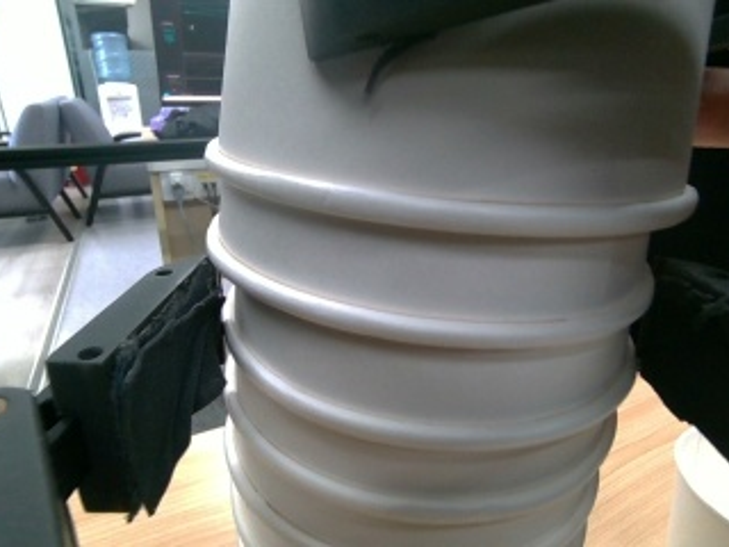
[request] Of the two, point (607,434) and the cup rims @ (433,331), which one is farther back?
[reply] Point (607,434)
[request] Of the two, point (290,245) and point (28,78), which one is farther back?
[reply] Point (28,78)
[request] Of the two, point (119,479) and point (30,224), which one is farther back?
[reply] Point (30,224)
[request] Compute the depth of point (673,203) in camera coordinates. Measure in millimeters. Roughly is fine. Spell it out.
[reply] Sixty-four millimetres
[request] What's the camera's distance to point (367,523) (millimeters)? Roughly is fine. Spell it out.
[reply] Seventy-four millimetres
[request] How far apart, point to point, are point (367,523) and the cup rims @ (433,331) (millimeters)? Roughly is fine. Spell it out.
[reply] Thirty-five millimetres
